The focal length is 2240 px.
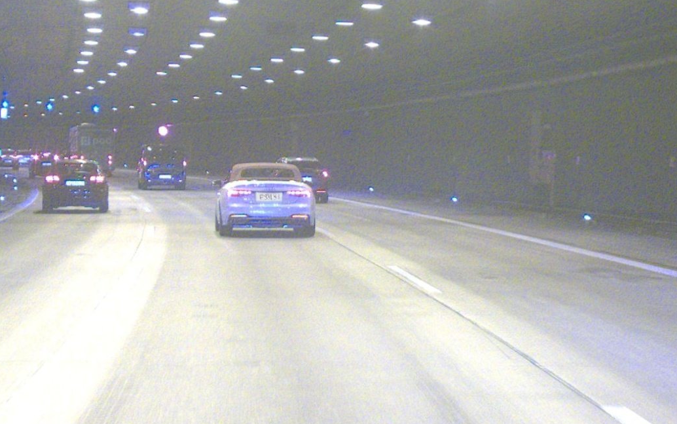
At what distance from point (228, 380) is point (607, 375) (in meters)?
2.68

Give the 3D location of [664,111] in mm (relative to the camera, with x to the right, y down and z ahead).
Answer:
(7267, -2212, 50094)

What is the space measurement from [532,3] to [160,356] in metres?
33.6

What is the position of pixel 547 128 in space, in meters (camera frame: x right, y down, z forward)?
(6.04, -2.41, 64.93)

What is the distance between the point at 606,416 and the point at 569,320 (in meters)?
7.69

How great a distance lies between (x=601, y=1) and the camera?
157ft

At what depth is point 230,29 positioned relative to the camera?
62.5 m

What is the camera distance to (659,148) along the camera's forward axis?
5051cm

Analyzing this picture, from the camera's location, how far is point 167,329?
771 inches

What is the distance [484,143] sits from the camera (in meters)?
75.9

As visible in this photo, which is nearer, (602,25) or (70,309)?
(70,309)

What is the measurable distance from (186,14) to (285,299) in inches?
1410

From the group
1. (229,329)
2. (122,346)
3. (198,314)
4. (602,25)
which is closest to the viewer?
(122,346)

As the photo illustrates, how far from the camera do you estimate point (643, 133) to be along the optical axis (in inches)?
2054

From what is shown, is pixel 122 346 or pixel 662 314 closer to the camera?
pixel 122 346

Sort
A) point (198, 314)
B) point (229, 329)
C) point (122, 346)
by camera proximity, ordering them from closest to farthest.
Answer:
point (122, 346), point (229, 329), point (198, 314)

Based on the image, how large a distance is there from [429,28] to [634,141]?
9.26 m

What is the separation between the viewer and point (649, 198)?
2016 inches

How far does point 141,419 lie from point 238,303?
33.7ft

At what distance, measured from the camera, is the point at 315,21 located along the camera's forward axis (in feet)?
195

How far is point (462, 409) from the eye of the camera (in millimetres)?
13663

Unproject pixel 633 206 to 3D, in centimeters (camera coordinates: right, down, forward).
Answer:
(696, -13, 5303)
